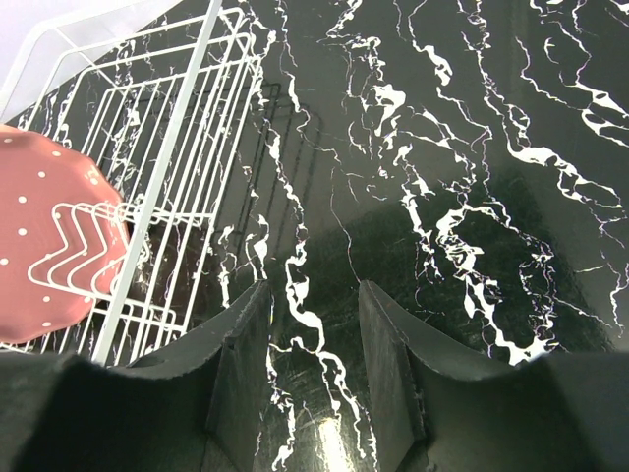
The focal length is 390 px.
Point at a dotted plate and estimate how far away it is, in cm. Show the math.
Pixel: (49, 236)
Opposite edges: (63, 147), (63, 328)
Apparent size = 328 - 147 = 181 px
Actual size: about 18.4 cm
Distance = focal length * actual size / apparent size = 390 * 18.4 / 181 = 39.6 cm
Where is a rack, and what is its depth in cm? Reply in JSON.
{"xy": [187, 147], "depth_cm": 46.1}
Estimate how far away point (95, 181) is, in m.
0.411
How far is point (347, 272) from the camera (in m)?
0.325
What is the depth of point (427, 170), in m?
0.326
